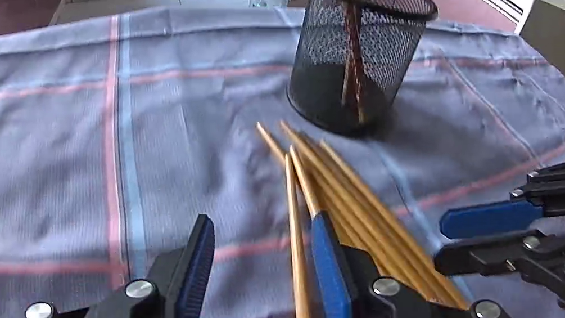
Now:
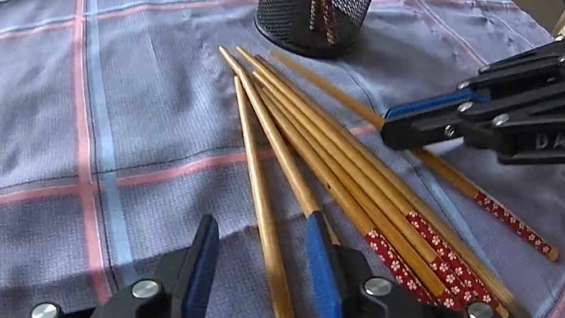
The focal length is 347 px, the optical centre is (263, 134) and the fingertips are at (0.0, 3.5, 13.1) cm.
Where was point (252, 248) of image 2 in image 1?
out of view
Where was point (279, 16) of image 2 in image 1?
[311, 89]
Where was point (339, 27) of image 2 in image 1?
[371, 103]
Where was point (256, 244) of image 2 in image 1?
out of view
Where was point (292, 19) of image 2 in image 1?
[324, 93]
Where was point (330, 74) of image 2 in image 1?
[359, 156]
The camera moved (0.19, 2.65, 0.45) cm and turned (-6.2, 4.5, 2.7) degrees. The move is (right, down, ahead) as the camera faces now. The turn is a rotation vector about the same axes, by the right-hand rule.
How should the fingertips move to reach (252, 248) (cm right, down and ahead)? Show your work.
In image 1: out of view, so can't triangulate
Depth by eye ~ 13.9 cm
Right of the camera ~ -0.5 cm
Down from the camera ~ 4.8 cm
From the fingertips = (right, down, depth) - fingertips = (-0.5, 4.8, 13.9) - (0.0, 3.5, 13.1) = (-0.5, 1.3, 0.8) cm
Between the fingers? maybe
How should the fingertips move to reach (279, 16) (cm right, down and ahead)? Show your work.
In image 1: (311, 89)
Lens distortion: too large to triangulate
Depth by eye ~ 22.8 cm
Right of the camera ~ 1.1 cm
Down from the camera ~ -8.1 cm
From the fingertips = (right, down, depth) - fingertips = (1.1, -8.1, 22.8) - (0.0, 3.5, 13.1) = (1.1, -11.6, 9.7) cm
Between the fingers? no
